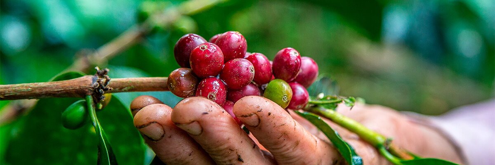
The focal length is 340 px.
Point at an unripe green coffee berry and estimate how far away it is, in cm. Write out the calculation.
Position in the image: (279, 93)
Edges: (268, 83), (289, 102)
Size in pixels = √((289 - 268)² + (102 - 83)²) = 28 px
Physical size ≈ 1.2 cm
Depth = focal length × physical size / size in pixels = 340 × 1.2 / 28 = 14.6 cm
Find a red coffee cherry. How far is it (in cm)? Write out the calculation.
Position in the image: (206, 60)
Edges: (201, 77), (212, 43)
Size in pixels = √((212 - 201)² + (77 - 43)²) = 36 px
Physical size ≈ 1.4 cm
Depth = focal length × physical size / size in pixels = 340 × 1.4 / 36 = 13.2 cm
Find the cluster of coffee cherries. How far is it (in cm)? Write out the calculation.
Position in the image: (240, 71)
Edges: (177, 62), (314, 80)
Size in pixels = √((314 - 177)² + (80 - 62)²) = 138 px
Physical size ≈ 6.0 cm
Depth = focal length × physical size / size in pixels = 340 × 6.0 / 138 = 14.8 cm
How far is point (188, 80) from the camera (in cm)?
14.3
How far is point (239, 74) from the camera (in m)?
0.138
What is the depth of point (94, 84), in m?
0.146
